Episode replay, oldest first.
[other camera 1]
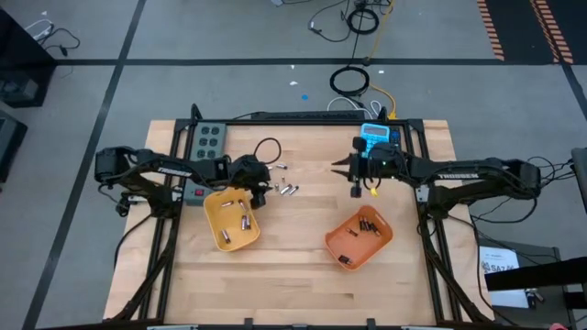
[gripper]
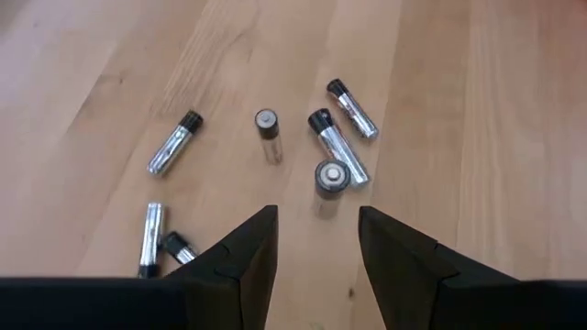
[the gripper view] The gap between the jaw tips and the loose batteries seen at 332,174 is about 2 cm.
